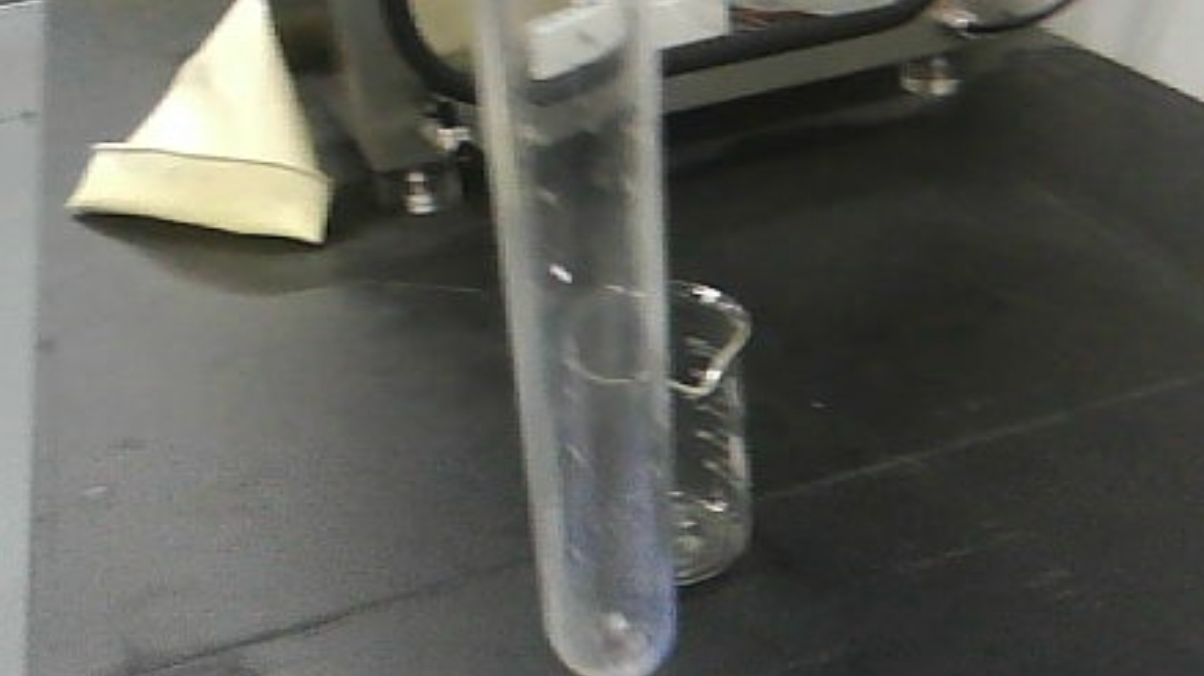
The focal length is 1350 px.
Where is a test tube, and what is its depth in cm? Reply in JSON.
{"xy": [564, 75], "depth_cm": 21.2}
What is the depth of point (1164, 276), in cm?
75.8
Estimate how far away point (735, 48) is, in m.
0.881
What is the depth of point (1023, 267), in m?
0.770
